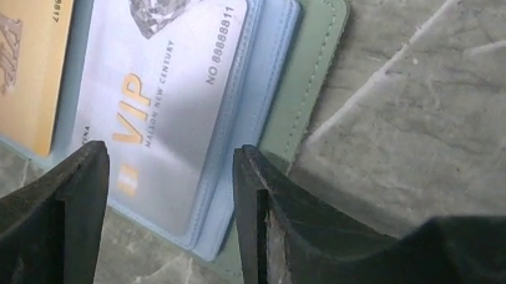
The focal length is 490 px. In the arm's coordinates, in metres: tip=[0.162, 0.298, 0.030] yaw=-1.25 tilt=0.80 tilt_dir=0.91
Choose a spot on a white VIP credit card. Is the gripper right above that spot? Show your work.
White VIP credit card: pixel (163, 34)
Going straight down, the gripper lands at: (198, 137)
Gap right in the image ≈ -0.011 m
Gap up in the image ≈ 0.033 m
Image right, in the arm's axes = (cos(yaw), sin(yaw)) = (cos(-1.25), sin(-1.25)) = (0.315, -0.949)
Image up, in the arm's axes = (-sin(yaw), cos(yaw)) = (0.949, 0.315)
Move = gap right × image right + gap up × image up = -0.011 × (0.315, -0.949) + 0.033 × (0.949, 0.315) = (0.028, 0.021) m
Target = tip + move = (0.162, 0.298) + (0.028, 0.021) = (0.190, 0.319) m
Distance to move = √(0.028² + 0.021²) = 0.035 m
Lined up (within 0.02 m)? 0.035 ≥ 0.02, so no
